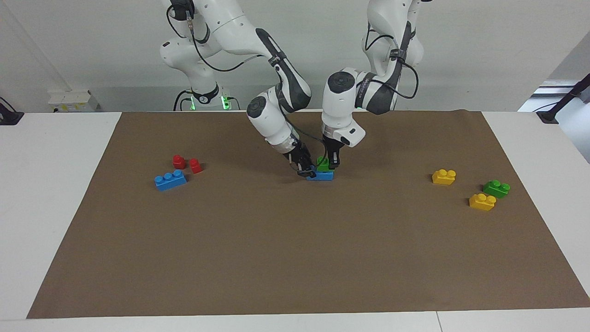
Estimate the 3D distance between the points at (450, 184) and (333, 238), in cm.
48.4
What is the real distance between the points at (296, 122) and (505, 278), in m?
0.890
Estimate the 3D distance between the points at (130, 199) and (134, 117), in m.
0.414
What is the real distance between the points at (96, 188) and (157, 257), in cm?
36.7
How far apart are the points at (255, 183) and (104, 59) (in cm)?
137.2
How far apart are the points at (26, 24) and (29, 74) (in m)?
0.372
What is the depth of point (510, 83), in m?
1.970
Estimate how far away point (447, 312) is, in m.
0.788
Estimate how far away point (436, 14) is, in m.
1.555
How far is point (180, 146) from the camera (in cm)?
112.0
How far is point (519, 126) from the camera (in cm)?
123.0
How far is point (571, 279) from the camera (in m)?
0.855
